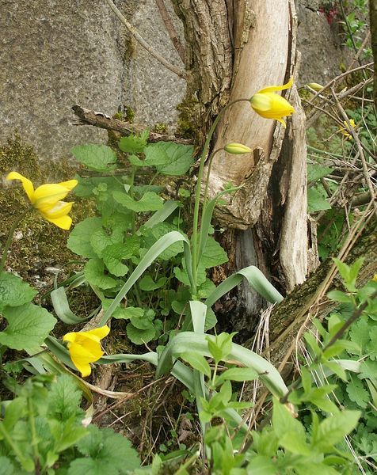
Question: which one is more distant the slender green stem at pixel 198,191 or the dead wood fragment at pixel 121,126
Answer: The dead wood fragment is further away.

